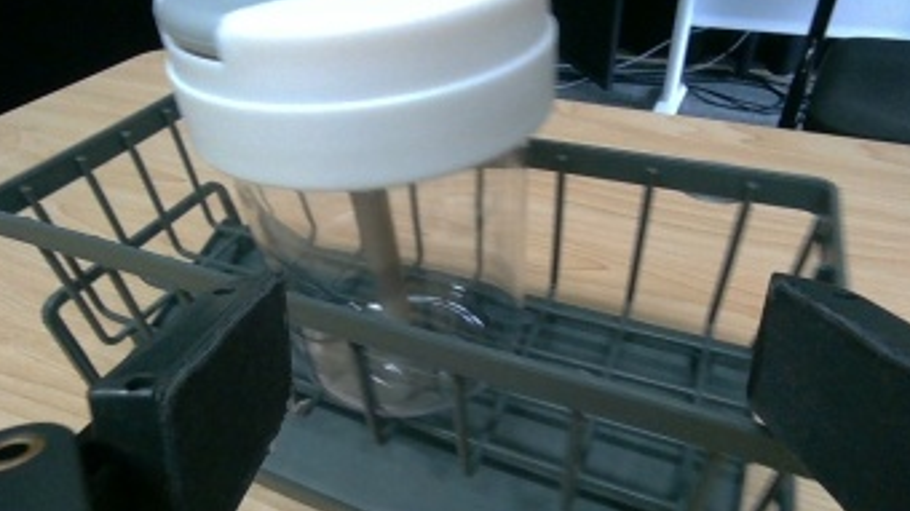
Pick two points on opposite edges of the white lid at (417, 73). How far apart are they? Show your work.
Physical size ≈ 7.5 cm
Edges: (169, 73), (552, 73)
Apparent size = 552 - 169 = 383 px
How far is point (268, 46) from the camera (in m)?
0.096
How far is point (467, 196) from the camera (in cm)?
11.9
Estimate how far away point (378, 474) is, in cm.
19.1
